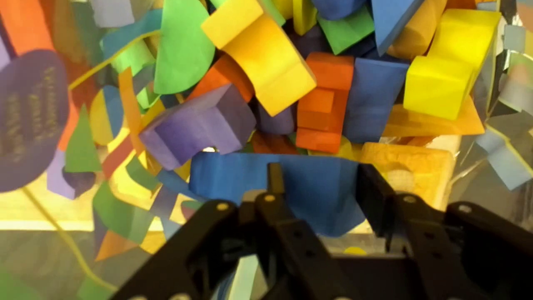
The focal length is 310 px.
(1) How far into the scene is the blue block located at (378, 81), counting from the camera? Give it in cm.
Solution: 22.2 centimeters
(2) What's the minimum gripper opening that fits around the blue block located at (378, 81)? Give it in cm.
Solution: 3.3 centimeters
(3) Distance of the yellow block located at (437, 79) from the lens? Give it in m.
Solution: 0.195 meters
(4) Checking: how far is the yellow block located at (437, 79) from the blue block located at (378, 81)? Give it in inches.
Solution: 1.5 inches
